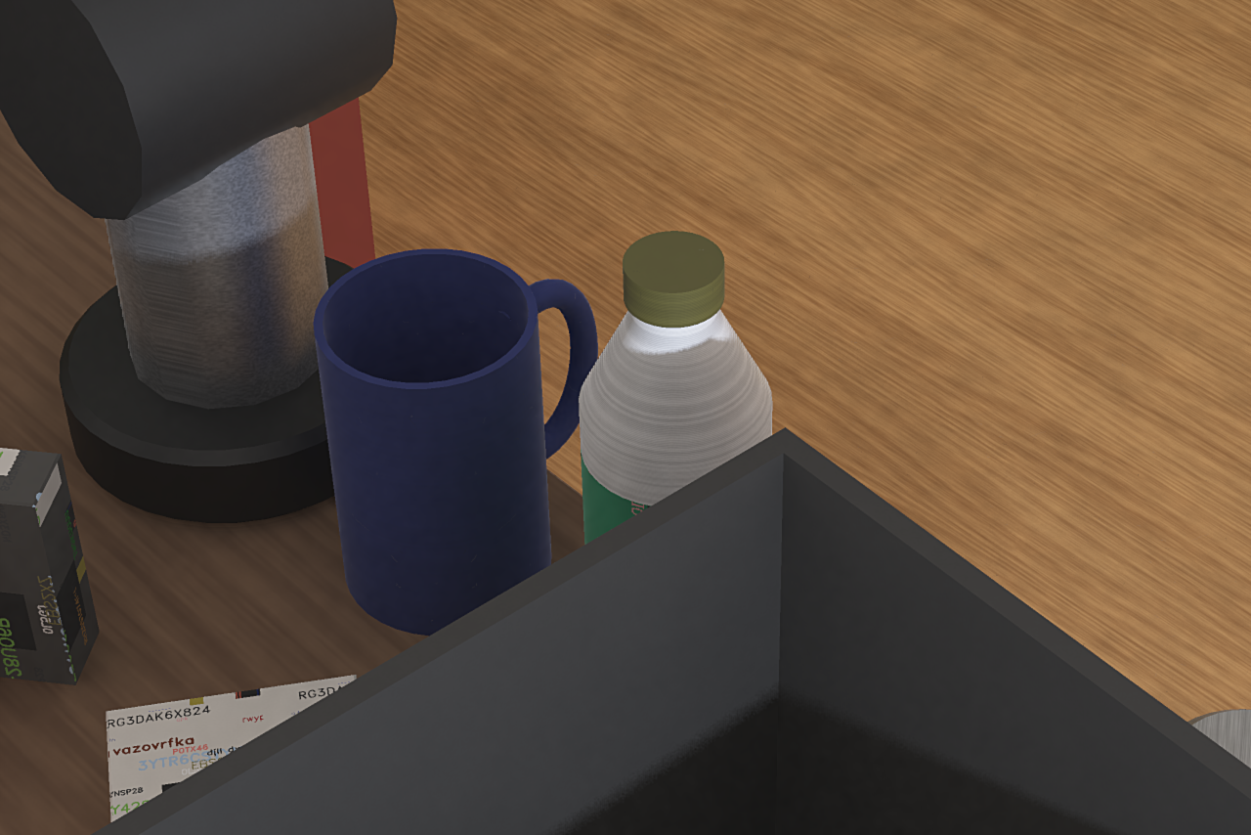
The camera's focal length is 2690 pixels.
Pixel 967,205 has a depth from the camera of 2.31 metres.
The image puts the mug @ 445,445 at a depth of 0.86 metres.
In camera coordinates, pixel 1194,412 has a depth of 2.10 metres.
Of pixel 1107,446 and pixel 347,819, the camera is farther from pixel 1107,446.
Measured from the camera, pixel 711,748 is 0.79 metres away.
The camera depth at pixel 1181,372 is 2.14 metres.
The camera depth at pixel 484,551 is 0.90 metres.
